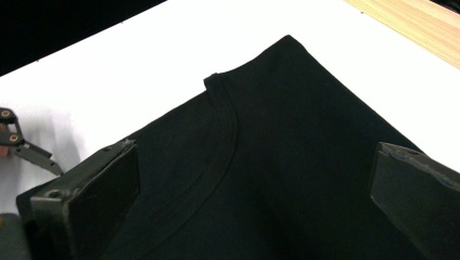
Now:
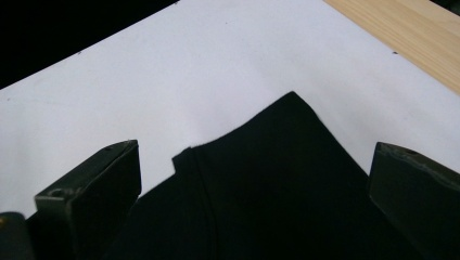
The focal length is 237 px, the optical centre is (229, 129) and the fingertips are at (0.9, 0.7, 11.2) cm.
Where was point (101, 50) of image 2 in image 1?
[127, 25]
